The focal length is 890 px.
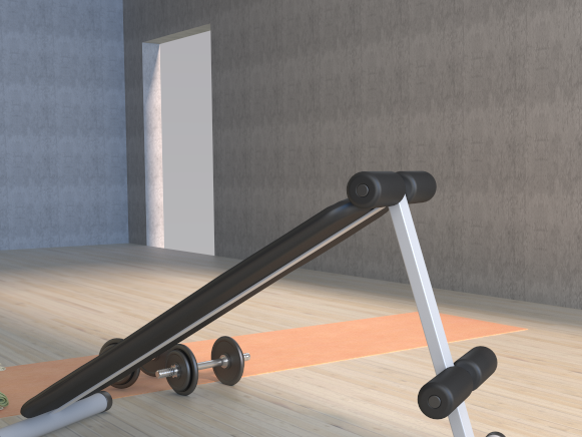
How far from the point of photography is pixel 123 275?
21.7 feet

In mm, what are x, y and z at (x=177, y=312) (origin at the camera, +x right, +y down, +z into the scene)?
(-275, 229, 2190)

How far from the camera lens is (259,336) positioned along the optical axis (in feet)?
13.3

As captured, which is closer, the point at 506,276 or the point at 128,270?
the point at 506,276

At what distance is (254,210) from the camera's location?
24.4ft

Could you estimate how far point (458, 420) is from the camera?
6.70 feet

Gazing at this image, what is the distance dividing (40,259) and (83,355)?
4.42m

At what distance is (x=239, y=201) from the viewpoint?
7.63 meters

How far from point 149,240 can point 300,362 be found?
19.6 feet

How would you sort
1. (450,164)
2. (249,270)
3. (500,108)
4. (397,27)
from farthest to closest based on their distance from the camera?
(397,27) > (450,164) > (500,108) > (249,270)

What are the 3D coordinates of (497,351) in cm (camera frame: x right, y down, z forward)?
(86, 55, 362)

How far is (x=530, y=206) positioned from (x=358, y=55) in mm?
1872

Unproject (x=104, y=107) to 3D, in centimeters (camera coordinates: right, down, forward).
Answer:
(-193, -115, 942)

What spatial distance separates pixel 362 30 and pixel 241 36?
163 centimetres

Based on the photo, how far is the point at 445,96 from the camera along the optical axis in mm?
5483

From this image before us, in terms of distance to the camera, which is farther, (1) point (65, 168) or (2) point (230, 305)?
(1) point (65, 168)

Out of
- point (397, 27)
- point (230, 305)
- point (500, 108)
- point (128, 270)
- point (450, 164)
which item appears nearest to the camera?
point (230, 305)

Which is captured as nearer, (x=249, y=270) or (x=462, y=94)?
(x=249, y=270)

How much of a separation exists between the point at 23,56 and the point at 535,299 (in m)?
6.02

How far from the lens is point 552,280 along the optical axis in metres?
4.82

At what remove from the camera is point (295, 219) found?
6.94 m

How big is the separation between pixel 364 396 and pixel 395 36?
3.45m

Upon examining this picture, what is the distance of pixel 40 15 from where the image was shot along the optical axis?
902 centimetres
